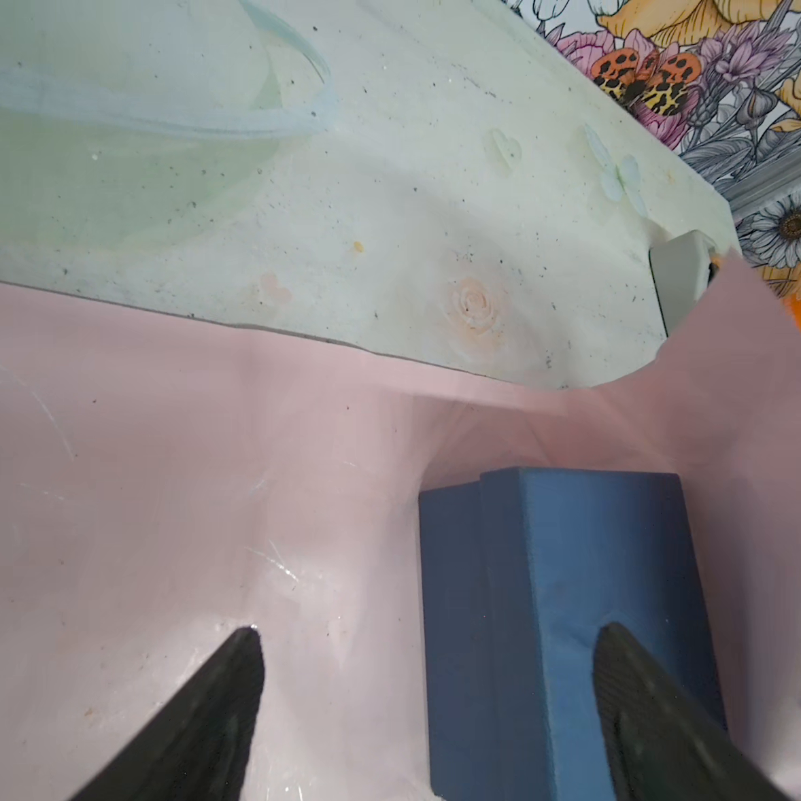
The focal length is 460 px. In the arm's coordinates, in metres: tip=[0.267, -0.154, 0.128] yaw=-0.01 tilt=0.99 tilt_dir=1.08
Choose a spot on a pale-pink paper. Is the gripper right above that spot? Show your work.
Pale-pink paper: pixel (78, 459)
Spot straight below the gripper: (255, 623)
Gap right in the picture ≈ -0.069 m
Gap up in the picture ≈ 0.051 m
Picture right, in the arm's axes = (cos(yaw), sin(yaw)) = (cos(-0.01), sin(-0.01)) = (1.000, -0.010)
Picture up, in the arm's axes = (-sin(yaw), cos(yaw)) = (0.010, 1.000)
Move = gap right * picture right + gap up * picture up = -0.069 * (1.000, -0.010) + 0.051 * (0.010, 1.000) = (-0.068, 0.052) m
Target = tip + move = (0.267, -0.154) + (-0.068, 0.052) = (0.199, -0.102) m
Distance to move = sqrt((-0.068)^2 + 0.052^2) = 0.086 m
Lined up (within 0.02 m)? 0.086 >= 0.02, so no
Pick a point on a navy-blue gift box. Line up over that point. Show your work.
Navy-blue gift box: pixel (559, 600)
Spot straight below the gripper: (255, 623)
Gap right in the picture ≈ 0.094 m
Gap up in the picture ≈ 0.007 m
Picture right, in the arm's axes = (cos(yaw), sin(yaw)) = (cos(-0.01), sin(-0.01)) = (1.000, -0.010)
Picture up, in the arm's axes = (-sin(yaw), cos(yaw)) = (0.010, 1.000)
Move = gap right * picture right + gap up * picture up = 0.094 * (1.000, -0.010) + 0.007 * (0.010, 1.000) = (0.094, 0.006) m
Target = tip + move = (0.267, -0.154) + (0.094, 0.006) = (0.361, -0.148) m
Distance to move = sqrt(0.094^2 + 0.006^2) = 0.094 m
Lined up to begin with (within 0.02 m)? 0.094 >= 0.02, so no
